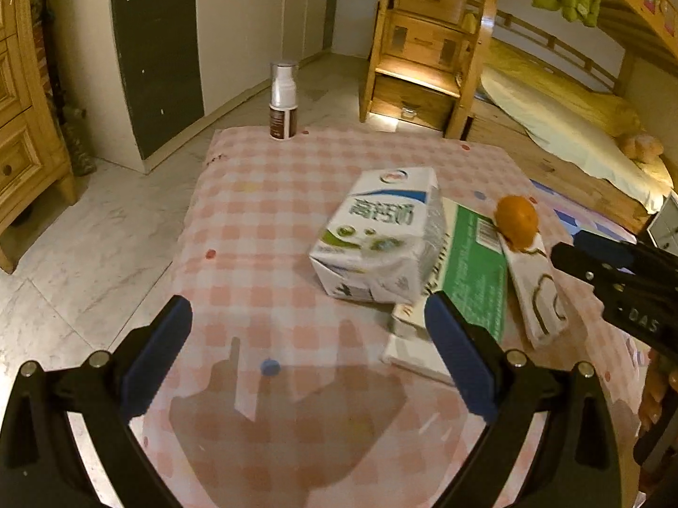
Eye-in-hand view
Between the orange at pixel column 517, row 220 and the crushed white milk carton at pixel column 378, row 248, which one is actually bigger?
crushed white milk carton
Which direction, right or left, gets the orange at pixel column 517, row 220 over to the crushed white milk carton at pixel column 378, row 248?
left
